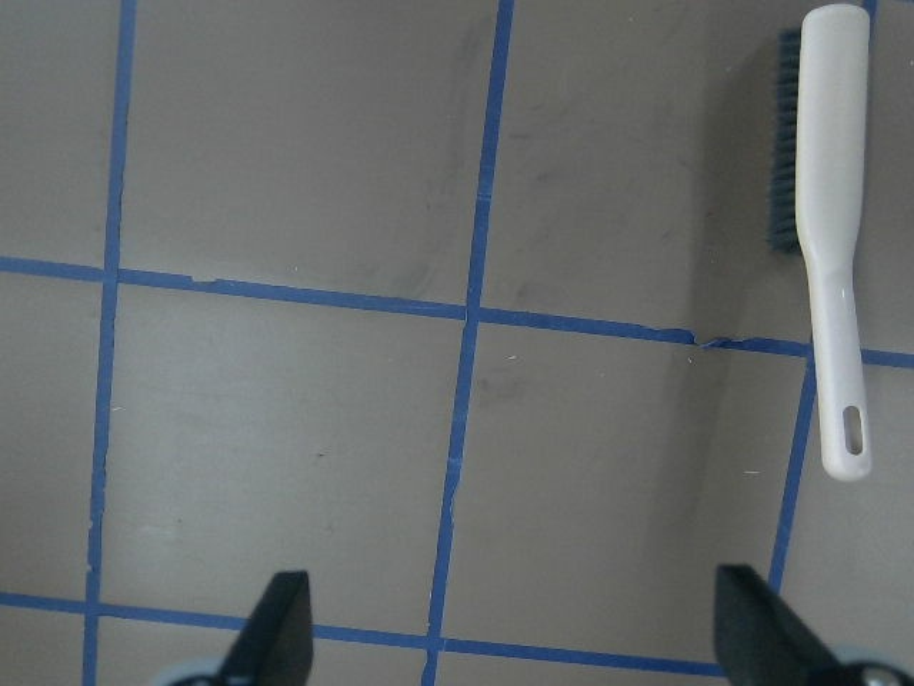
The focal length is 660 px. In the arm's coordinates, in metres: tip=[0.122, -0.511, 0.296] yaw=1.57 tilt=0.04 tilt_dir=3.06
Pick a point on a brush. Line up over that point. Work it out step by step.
Brush: pixel (817, 179)
Where the gripper would land: (477, 405)
Gap right in the image ≈ 0.202 m
Gap up in the image ≈ 0.141 m
Image right, in the arm's axes = (cos(yaw), sin(yaw)) = (cos(1.57), sin(1.57)) = (0.001, 1.000)
Image up, in the arm's axes = (-sin(yaw), cos(yaw)) = (-1.000, 0.001)
Move = gap right × image right + gap up × image up = 0.202 × (0.001, 1.000) + 0.141 × (-1.000, 0.001) = (-0.141, 0.202) m
New position = tip + move = (0.122, -0.511) + (-0.141, 0.202) = (-0.019, -0.309) m
Length of the move = √((-0.141)² + 0.202²) = 0.246 m
Lined up to begin with (within 0.02 m)? 0.246 ≥ 0.02, so no
